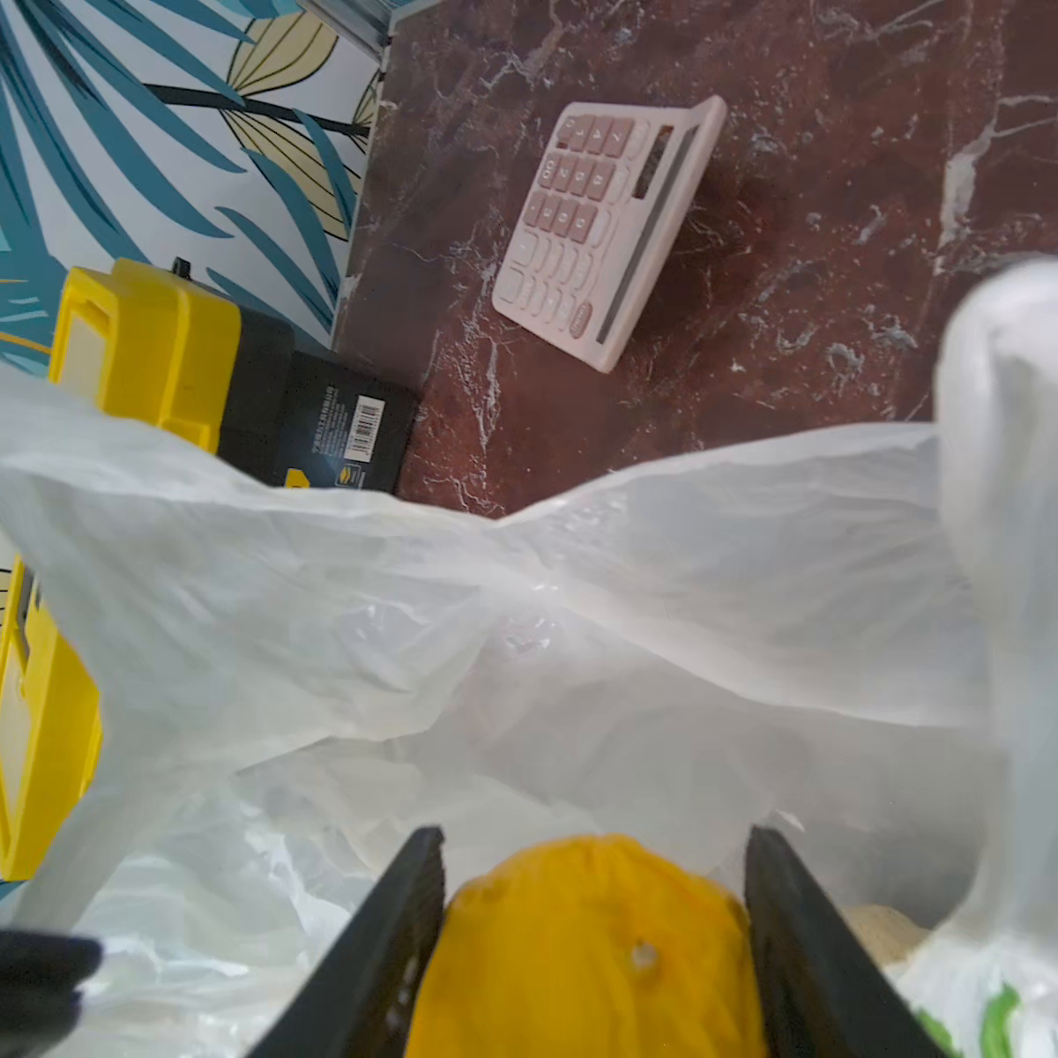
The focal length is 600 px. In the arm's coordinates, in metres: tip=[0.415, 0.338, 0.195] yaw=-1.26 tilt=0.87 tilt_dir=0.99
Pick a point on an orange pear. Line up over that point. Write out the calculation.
Orange pear: at (586, 954)
Where the gripper would land: (596, 860)
Error right in the picture ≈ 0.008 m
Error up in the picture ≈ -0.006 m
Picture right, in the arm's axes = (cos(yaw), sin(yaw)) = (cos(-1.26), sin(-1.26)) = (0.306, -0.952)
Picture up, in the arm's axes = (-sin(yaw), cos(yaw)) = (0.952, 0.306)
Move = error right * picture right + error up * picture up = 0.008 * (0.306, -0.952) + (-0.006) * (0.952, 0.306) = (-0.003, -0.009) m
New position = tip + move = (0.415, 0.338) + (-0.003, -0.009) = (0.412, 0.329) m
Length of the move = sqrt((-0.003)^2 + (-0.009)^2) = 0.009 m
Lined up already (within 0.02 m)? 0.009 < 0.02, so yes
